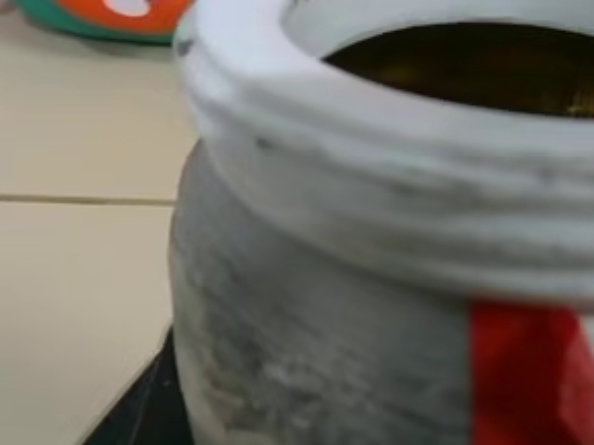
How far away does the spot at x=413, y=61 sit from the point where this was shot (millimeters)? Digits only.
71
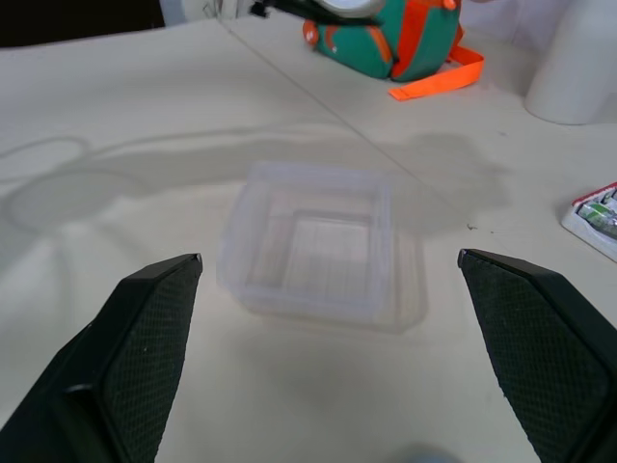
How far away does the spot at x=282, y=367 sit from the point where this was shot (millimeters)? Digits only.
224
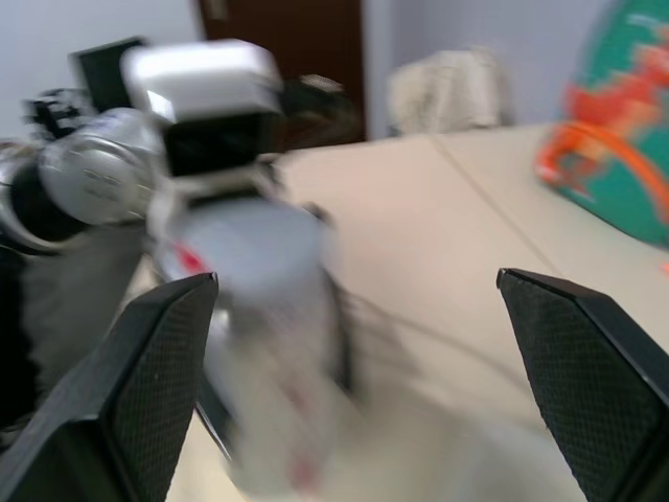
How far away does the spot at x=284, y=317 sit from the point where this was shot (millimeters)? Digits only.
115
